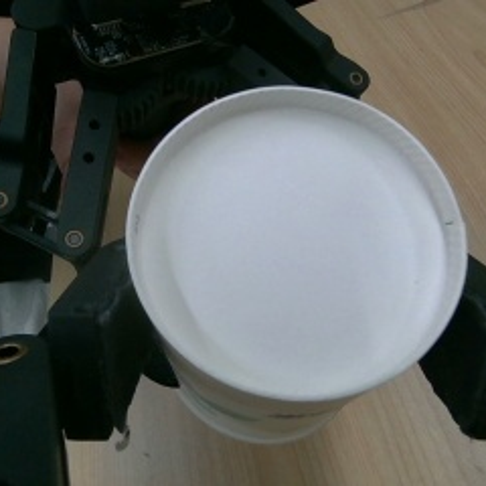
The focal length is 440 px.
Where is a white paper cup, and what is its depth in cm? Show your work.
Location: (298, 248)
Opposite edges: (233, 96), (358, 393)
Span in pixels = √((358 − 233)² + (393 − 96)²) = 322 px
Actual span ≈ 5.6 cm
Distance = focal length × actual span / span in pixels = 440 × 5.6 / 322 = 7.7 cm
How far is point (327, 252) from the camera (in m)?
0.078
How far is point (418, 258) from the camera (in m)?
0.077
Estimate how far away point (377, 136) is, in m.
0.084
